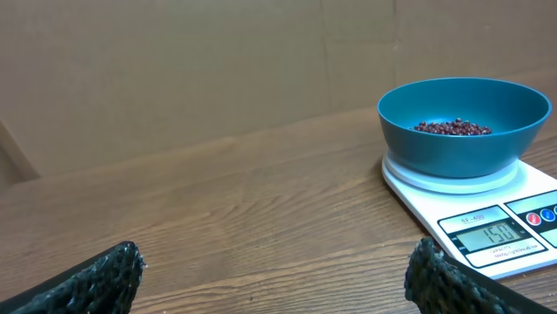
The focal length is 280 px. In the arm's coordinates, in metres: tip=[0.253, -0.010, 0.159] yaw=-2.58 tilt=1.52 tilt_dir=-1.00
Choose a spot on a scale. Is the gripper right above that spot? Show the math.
Scale: at (488, 215)
Spot straight below the gripper: below the picture
Gap right in the picture ≈ 0.184 m
Gap up in the picture ≈ 0.149 m
Picture right, in the arm's axes = (cos(yaw), sin(yaw)) = (cos(-2.58), sin(-2.58)) = (-0.846, -0.533)
Picture up, in the arm's axes = (-sin(yaw), cos(yaw)) = (0.533, -0.846)
Move = gap right · picture right + gap up · picture up = 0.184 · (-0.846, -0.533) + 0.149 · (0.533, -0.846) = (-0.076, -0.224) m
Goal = tip + move = (0.253, -0.010) + (-0.076, -0.224) = (0.177, -0.234) m
Distance to move = √((-0.076)² + (-0.224)²) = 0.237 m
Lined up (within 0.02 m)? 0.237 ≥ 0.02, so no
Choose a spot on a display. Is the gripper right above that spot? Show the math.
Display: at (498, 234)
Spot straight below the gripper: below the picture
Gap right in the picture ≈ 0.181 m
Gap up in the picture ≈ 0.127 m
Picture right, in the arm's axes = (cos(yaw), sin(yaw)) = (cos(-2.58), sin(-2.58)) = (-0.846, -0.533)
Picture up, in the arm's axes = (-sin(yaw), cos(yaw)) = (0.533, -0.846)
Move = gap right · picture right + gap up · picture up = 0.181 · (-0.846, -0.533) + 0.127 · (0.533, -0.846) = (-0.085, -0.204) m
Goal = tip + move = (0.253, -0.010) + (-0.085, -0.204) = (0.168, -0.214) m
Distance to move = √((-0.085)² + (-0.204)²) = 0.221 m
Lined up (within 0.02 m)? 0.221 ≥ 0.02, so no
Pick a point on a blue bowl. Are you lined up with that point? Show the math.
Blue bowl: at (501, 105)
Spot straight below the gripper: below the picture
Gap right in the picture ≈ 0.262 m
Gap up in the picture ≈ 0.269 m
Picture right, in the arm's axes = (cos(yaw), sin(yaw)) = (cos(-2.58), sin(-2.58)) = (-0.846, -0.533)
Picture up, in the arm's axes = (-sin(yaw), cos(yaw)) = (0.533, -0.846)
Move = gap right · picture right + gap up · picture up = 0.262 · (-0.846, -0.533) + 0.269 · (0.533, -0.846) = (-0.078, -0.367) m
Goal = tip + move = (0.253, -0.010) + (-0.078, -0.367) = (0.175, -0.377) m
Distance to move = √((-0.078)² + (-0.367)²) = 0.375 m
Lined up (within 0.02 m)? 0.375 ≥ 0.02, so no
